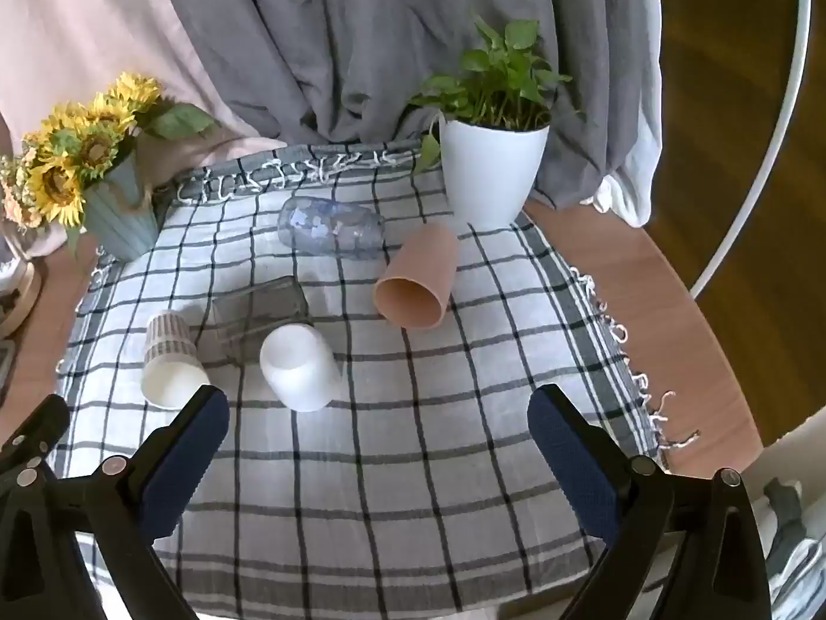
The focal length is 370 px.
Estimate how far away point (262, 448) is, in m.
0.305
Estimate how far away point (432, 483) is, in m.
0.276
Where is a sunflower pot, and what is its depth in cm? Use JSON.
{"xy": [117, 203], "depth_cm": 41.6}
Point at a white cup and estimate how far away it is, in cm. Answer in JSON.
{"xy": [298, 366], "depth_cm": 29.2}
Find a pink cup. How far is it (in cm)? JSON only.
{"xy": [430, 262], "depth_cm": 36.0}
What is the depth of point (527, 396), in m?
0.321
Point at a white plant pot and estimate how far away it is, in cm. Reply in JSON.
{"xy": [489, 168], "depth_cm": 40.3}
